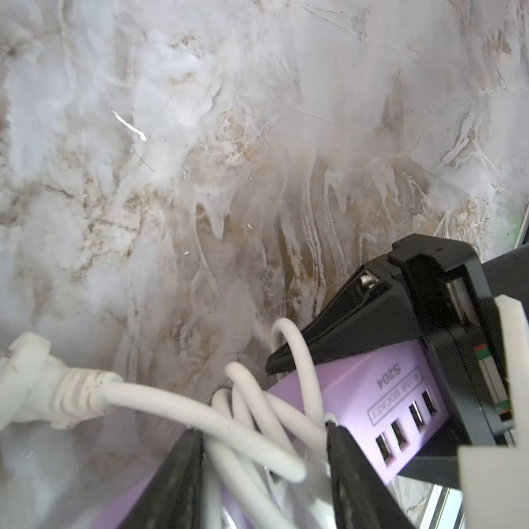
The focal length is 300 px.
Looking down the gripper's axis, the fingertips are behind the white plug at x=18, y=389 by 1.2 centimetres.
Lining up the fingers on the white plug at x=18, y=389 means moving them 8.5 centimetres left and 1.0 centimetres up.
